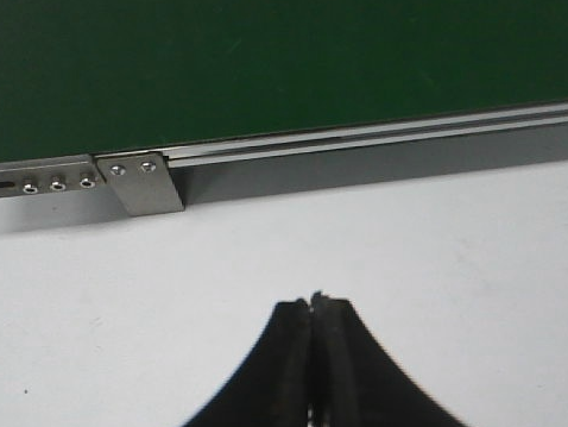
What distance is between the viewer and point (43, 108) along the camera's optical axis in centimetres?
32.3

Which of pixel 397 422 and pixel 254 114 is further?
pixel 254 114

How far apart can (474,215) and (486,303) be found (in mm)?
57

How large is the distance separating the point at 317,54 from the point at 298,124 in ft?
0.164

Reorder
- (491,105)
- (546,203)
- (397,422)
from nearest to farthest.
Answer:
1. (397,422)
2. (491,105)
3. (546,203)

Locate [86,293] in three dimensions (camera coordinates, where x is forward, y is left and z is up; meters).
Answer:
(0.352, 0.116, -0.047)

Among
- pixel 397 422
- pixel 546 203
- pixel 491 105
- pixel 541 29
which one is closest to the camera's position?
pixel 397 422

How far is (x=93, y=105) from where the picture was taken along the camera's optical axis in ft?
1.061

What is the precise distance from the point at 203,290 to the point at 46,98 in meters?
0.138

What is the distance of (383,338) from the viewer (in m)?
0.336

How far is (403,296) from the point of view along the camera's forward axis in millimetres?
346

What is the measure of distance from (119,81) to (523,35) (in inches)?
9.15

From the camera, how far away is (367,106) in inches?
12.51

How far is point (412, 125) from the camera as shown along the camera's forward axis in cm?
31.6

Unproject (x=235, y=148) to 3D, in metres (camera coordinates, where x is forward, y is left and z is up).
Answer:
(0.314, 0.026, 0.035)

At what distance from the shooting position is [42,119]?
12.59 inches

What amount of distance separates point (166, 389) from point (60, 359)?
0.063 m

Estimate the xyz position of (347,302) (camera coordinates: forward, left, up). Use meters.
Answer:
(0.115, -0.013, -0.018)

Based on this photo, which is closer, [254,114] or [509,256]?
[254,114]

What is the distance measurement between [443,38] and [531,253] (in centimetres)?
14.1

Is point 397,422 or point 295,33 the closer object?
point 397,422

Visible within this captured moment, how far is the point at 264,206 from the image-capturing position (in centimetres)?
37.3

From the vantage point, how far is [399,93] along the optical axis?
32.1cm
